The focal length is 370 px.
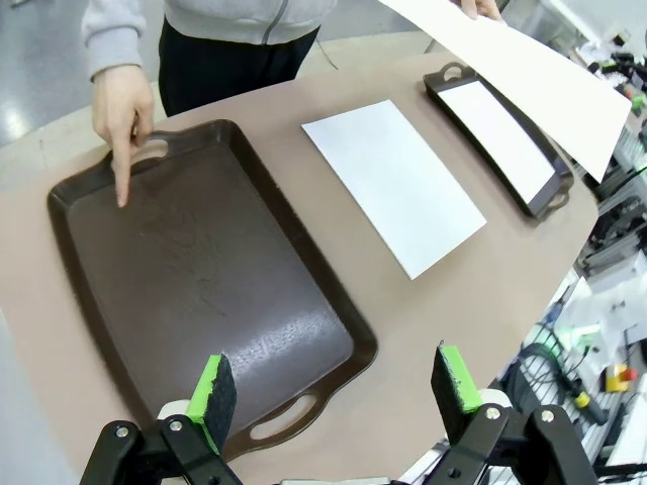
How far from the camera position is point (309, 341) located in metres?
0.428

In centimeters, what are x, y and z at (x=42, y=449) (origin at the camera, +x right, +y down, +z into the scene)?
(-31.4, 22.8, 27.7)

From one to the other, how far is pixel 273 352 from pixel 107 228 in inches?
10.05

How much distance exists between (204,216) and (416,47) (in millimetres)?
2681

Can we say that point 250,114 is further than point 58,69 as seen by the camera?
No

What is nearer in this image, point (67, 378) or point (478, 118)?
point (67, 378)

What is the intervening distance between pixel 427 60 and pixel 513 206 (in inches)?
16.06

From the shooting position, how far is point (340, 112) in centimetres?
60.5

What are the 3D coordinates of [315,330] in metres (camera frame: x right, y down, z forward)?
(-0.006, 0.102, 0.436)

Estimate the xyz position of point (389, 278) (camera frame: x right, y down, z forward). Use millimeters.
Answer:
(95, 44, 502)

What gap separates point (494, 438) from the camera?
0.081 meters

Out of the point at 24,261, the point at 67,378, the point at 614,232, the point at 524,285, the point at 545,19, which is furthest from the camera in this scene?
the point at 545,19

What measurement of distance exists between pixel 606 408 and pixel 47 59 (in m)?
2.934

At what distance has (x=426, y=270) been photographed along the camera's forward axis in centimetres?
52.7

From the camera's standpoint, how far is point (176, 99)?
73.6 cm

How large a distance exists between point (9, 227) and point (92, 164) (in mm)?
150

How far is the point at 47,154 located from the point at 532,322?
1864 mm

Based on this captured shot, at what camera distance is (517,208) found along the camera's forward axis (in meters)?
0.659

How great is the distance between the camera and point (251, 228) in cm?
46.2

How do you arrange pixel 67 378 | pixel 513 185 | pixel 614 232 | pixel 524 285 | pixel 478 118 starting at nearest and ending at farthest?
pixel 67 378
pixel 524 285
pixel 513 185
pixel 478 118
pixel 614 232

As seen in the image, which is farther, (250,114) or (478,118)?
(478,118)

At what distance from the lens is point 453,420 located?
10.6cm

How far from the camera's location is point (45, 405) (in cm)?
30.0
